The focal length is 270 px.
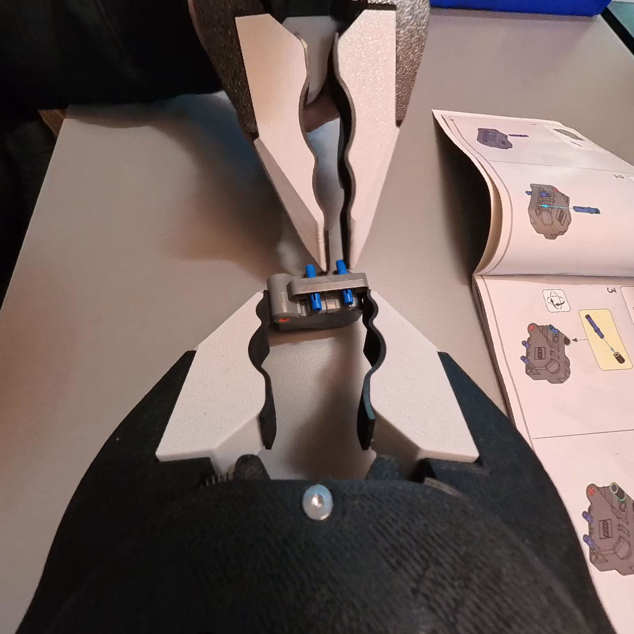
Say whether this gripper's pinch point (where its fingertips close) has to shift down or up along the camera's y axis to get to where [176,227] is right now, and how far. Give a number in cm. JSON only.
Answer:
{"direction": "up", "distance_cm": 4.6}

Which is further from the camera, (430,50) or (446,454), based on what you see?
(430,50)

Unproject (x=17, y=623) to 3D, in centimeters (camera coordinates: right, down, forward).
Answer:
(-12.1, 12.4, 10.7)

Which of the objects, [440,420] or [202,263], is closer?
[440,420]

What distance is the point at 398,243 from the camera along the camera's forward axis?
0.621 feet

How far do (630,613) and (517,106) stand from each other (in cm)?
37.1

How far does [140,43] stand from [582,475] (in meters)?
0.38

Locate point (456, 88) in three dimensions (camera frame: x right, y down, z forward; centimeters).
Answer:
(13.7, -22.5, 26.1)

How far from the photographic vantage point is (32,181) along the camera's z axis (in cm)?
19.0

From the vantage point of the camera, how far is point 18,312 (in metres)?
0.15

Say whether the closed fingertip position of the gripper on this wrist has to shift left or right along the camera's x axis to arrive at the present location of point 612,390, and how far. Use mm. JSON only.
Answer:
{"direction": "right", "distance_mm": 179}

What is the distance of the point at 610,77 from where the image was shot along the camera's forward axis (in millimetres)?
290

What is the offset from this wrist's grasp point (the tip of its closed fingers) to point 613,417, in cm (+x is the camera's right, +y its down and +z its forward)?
(17.4, 7.3, 0.3)

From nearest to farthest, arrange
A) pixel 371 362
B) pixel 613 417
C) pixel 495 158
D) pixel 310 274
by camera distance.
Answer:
pixel 371 362 → pixel 310 274 → pixel 613 417 → pixel 495 158

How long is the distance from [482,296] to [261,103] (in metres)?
0.16

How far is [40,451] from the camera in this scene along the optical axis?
129 millimetres

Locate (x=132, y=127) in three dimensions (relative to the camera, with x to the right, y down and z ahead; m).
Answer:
(-0.144, -0.148, 0.208)

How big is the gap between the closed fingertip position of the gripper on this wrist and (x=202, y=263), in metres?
0.08

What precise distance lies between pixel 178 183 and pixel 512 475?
236mm

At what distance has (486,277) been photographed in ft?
0.59

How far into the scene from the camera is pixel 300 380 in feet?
0.49

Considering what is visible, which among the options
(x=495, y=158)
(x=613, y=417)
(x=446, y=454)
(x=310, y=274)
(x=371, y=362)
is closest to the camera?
(x=446, y=454)

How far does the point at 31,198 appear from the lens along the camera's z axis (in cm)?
18.7

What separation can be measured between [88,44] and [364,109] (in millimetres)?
206

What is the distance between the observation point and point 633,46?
32.6 cm
